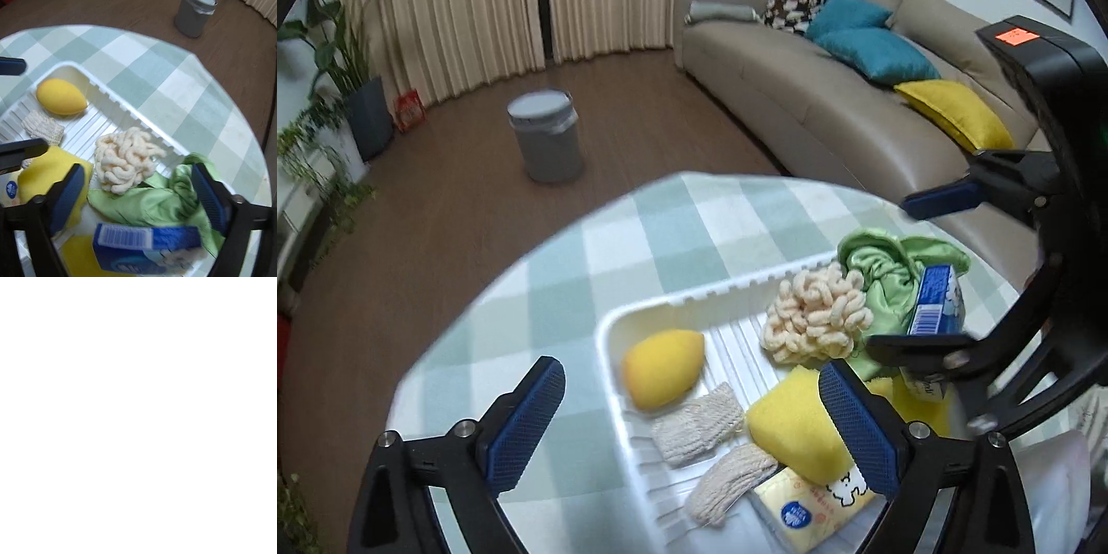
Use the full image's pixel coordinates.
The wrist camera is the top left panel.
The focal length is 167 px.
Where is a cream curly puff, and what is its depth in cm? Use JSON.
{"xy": [127, 163], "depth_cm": 11.7}
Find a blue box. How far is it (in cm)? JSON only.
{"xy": [147, 248], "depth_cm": 8.2}
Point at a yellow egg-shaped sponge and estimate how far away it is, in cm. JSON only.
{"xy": [60, 100], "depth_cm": 15.9}
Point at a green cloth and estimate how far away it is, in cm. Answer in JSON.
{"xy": [155, 196], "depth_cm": 12.2}
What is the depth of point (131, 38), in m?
0.247
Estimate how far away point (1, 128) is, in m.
0.144
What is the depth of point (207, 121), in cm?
21.0
